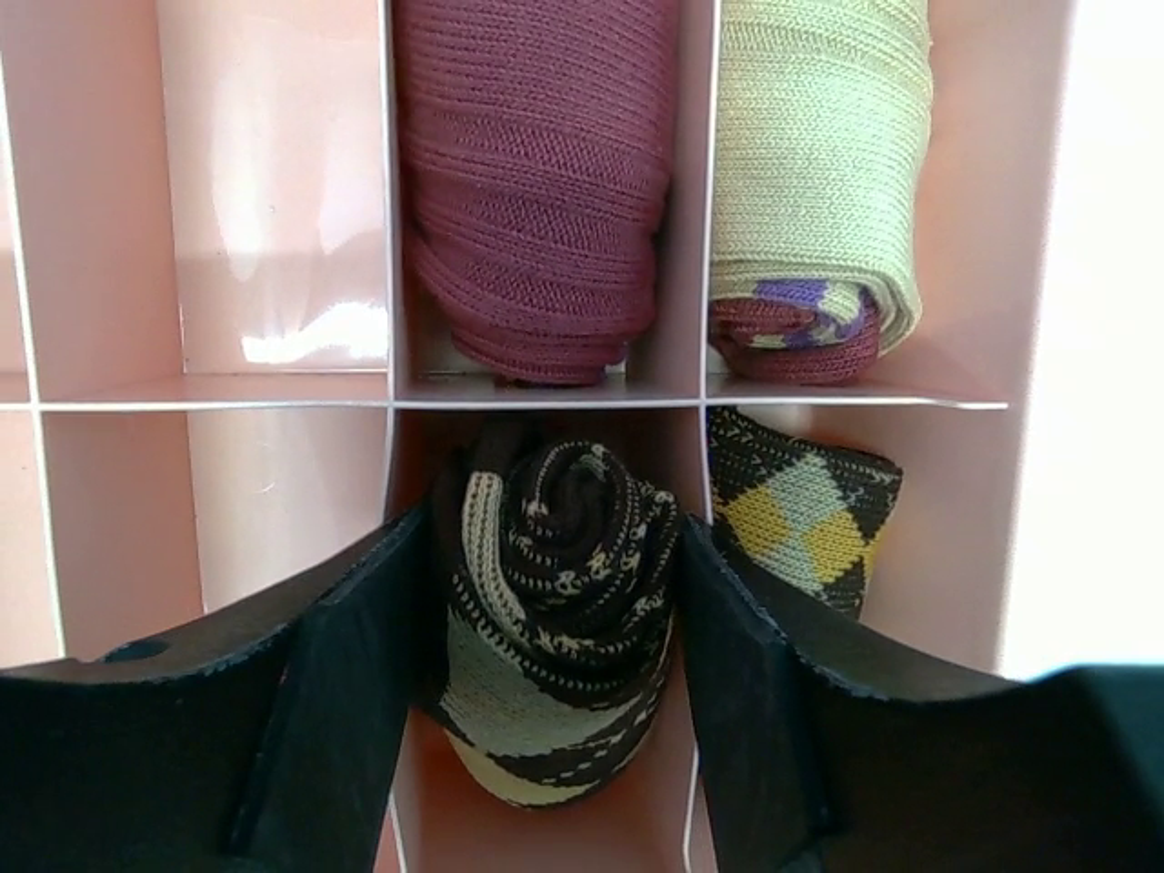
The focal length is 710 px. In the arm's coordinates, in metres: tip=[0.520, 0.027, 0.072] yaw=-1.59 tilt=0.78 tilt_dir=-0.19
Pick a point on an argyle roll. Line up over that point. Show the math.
Argyle roll: at (555, 544)
Going straight down, the gripper lands at: (551, 525)
Gap right in the image ≈ -0.002 m
Gap up in the image ≈ 0.002 m
Image right, in the arm's axes = (cos(yaw), sin(yaw)) = (cos(-1.59), sin(-1.59)) = (-0.019, -1.000)
Image up, in the arm's axes = (-sin(yaw), cos(yaw)) = (1.000, -0.019)
Move = gap right × image right + gap up × image up = -0.002 × (-0.019, -1.000) + 0.002 × (1.000, -0.019) = (0.002, 0.002) m
Goal = tip + move = (0.520, 0.027) + (0.002, 0.002) = (0.522, 0.029) m
Length of the move = √(0.002² + 0.002²) = 0.003 m
Lined up to begin with (within 0.02 m)? 0.003 < 0.02, so yes
